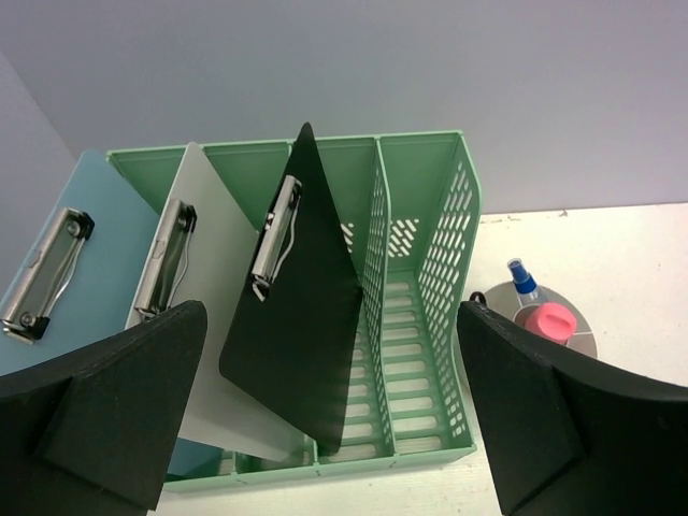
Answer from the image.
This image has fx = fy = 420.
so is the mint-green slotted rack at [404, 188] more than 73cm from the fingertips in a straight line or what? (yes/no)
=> No
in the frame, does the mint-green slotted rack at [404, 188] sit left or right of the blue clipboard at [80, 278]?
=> Right
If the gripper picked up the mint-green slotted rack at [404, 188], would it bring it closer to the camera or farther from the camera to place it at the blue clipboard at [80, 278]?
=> Closer
